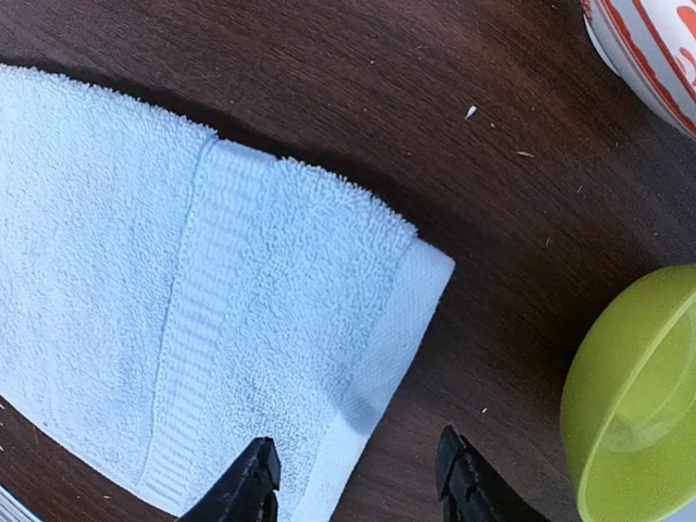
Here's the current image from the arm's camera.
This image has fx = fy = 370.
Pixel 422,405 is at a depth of 13.3 centimeters.
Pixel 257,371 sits 12.4 centimeters from the camera.
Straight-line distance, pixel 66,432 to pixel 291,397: 13.3 centimeters.
